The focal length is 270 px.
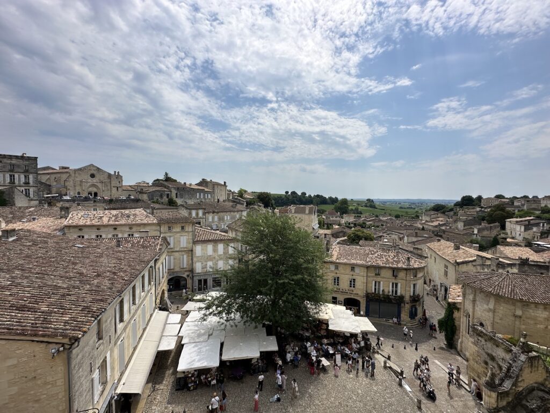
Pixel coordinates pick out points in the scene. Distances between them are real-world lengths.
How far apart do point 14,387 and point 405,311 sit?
28.9 meters

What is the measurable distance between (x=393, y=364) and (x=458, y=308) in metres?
8.40

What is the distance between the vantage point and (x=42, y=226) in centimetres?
2697

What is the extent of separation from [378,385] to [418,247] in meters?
40.6

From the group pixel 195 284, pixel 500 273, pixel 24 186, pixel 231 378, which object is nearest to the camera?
pixel 231 378

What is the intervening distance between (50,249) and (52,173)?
2576 inches

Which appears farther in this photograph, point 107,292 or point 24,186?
point 24,186

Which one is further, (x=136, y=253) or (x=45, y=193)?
(x=45, y=193)

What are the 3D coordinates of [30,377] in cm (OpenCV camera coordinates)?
(-697, 487, 779)

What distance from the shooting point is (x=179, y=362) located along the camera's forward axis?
15.2m

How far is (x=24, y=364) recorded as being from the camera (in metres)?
7.71

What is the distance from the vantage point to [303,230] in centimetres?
2045

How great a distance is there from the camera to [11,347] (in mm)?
7547

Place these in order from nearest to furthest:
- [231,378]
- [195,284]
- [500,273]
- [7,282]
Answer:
[7,282]
[231,378]
[500,273]
[195,284]

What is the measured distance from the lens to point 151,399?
557 inches

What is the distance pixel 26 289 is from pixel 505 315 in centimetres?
2493

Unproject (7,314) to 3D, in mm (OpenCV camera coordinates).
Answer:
(-7505, 3040, 7668)

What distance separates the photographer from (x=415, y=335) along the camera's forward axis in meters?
24.9

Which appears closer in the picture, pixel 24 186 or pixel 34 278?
pixel 34 278

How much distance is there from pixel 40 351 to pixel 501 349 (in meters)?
20.3

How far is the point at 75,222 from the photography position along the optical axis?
89.7ft

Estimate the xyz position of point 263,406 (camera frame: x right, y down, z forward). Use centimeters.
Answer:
(-58, 1010, 1382)

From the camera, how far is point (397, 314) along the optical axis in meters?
27.8
